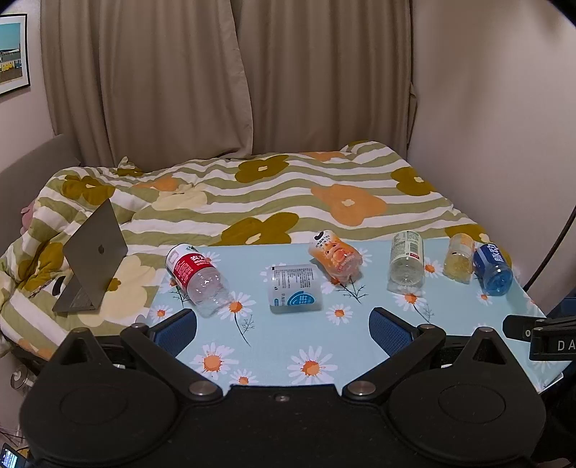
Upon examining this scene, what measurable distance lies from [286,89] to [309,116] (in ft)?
0.676

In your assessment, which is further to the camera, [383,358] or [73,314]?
[73,314]

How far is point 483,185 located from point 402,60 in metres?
0.845

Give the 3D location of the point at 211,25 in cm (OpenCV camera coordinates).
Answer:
(-35.5, -111.9, 95.6)

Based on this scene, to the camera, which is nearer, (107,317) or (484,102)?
(107,317)

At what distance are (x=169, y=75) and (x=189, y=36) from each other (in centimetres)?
24.4

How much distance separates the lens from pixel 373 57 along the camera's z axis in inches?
45.58

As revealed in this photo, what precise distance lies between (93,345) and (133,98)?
1642 millimetres

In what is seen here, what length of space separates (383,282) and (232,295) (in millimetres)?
256

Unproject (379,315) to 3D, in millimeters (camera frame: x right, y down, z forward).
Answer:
(50, 34, 129)

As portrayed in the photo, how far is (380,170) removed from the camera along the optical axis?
3.906 ft

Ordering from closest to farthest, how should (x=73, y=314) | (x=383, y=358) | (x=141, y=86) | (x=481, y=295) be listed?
(x=383, y=358)
(x=481, y=295)
(x=73, y=314)
(x=141, y=86)

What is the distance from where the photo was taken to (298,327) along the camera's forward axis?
37.6 cm

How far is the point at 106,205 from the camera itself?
27.58 inches

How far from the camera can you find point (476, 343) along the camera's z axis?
72 millimetres

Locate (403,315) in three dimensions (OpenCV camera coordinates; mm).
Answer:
(188, 102, 380)

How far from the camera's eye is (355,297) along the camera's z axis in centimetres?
41.4

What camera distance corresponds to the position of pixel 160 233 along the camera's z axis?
900 mm

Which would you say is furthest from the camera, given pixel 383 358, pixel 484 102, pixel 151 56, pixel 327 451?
pixel 151 56

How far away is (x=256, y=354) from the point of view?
34.3 centimetres

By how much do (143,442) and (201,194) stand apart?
1.111 metres

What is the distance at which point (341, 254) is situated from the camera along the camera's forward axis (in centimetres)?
41.4
